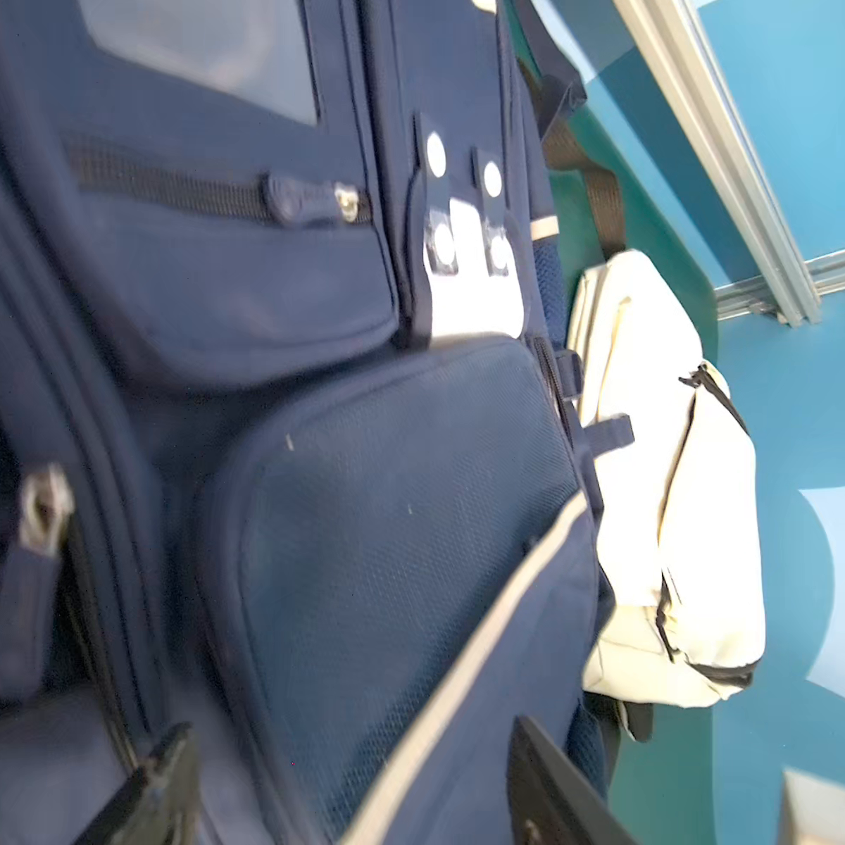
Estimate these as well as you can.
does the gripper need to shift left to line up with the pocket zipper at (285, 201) yes
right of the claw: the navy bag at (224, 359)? no
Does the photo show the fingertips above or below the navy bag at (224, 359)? below
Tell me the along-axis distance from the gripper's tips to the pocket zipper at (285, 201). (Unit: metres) 0.083 metres
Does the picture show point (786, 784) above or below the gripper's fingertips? below
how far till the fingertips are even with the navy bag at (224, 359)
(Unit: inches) 1.9 inches
